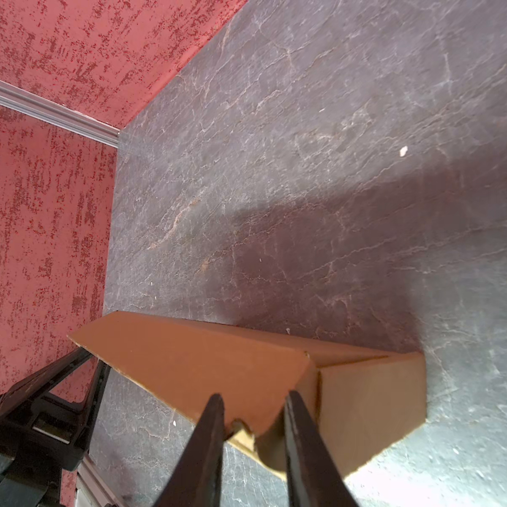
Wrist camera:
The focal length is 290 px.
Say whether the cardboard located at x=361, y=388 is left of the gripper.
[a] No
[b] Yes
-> a
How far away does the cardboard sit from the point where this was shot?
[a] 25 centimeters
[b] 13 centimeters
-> b
